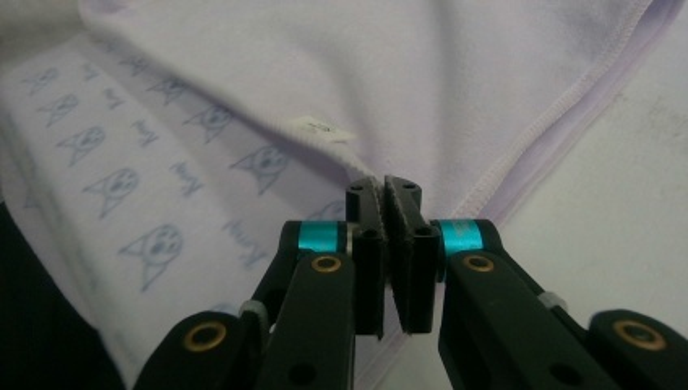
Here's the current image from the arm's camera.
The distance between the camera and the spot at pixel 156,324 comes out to 0.117 m.
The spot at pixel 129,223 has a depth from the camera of 0.162 m.
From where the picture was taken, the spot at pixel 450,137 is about 0.162 m away.
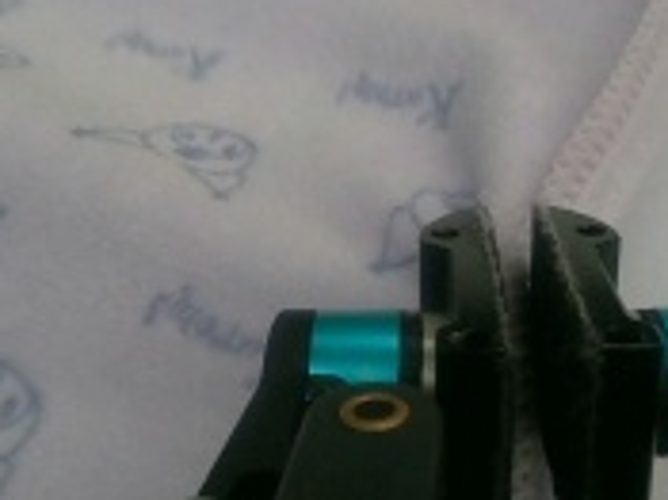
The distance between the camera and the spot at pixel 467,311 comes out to 0.087 m.
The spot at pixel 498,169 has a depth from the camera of 0.144 m.
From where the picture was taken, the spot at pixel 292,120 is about 0.167 m away.
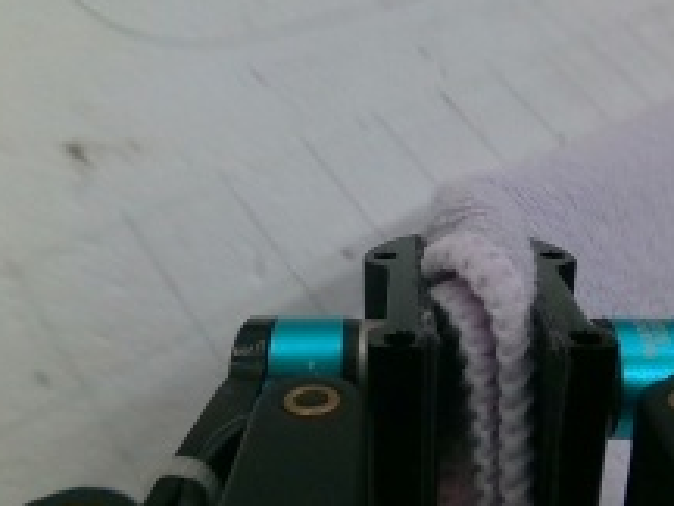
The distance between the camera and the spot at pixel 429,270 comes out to 0.093 m.
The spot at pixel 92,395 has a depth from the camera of 0.103 m.
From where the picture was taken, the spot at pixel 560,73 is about 0.176 m away.
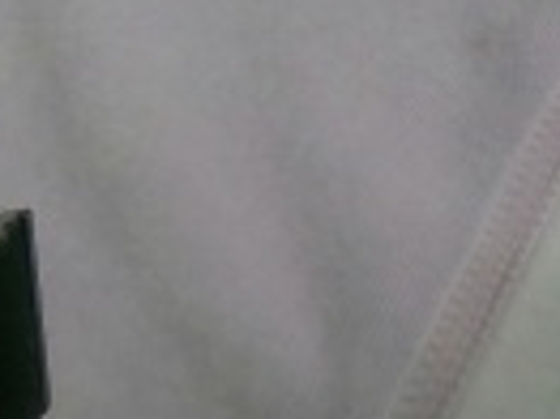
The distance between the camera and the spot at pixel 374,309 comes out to 0.149 m.
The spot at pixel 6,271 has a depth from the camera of 0.094 m.
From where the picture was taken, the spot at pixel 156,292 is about 0.154 m away.
